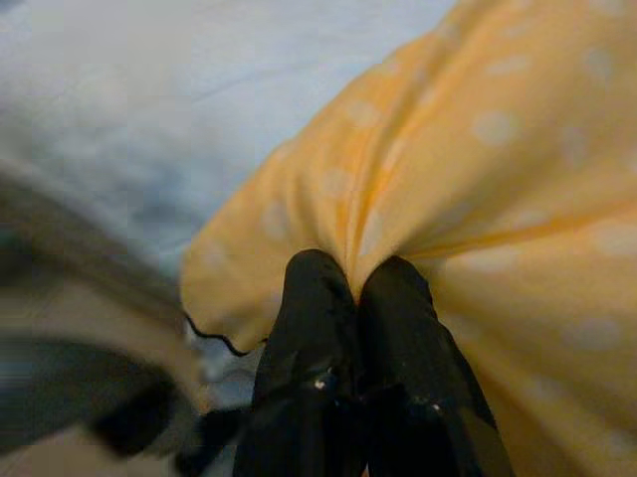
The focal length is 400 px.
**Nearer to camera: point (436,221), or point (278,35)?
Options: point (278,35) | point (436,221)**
point (436,221)

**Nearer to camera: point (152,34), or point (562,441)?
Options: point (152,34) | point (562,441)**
point (562,441)

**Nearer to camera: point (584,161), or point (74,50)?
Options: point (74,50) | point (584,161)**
point (584,161)

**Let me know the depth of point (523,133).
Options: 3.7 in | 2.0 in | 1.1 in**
3.7 in

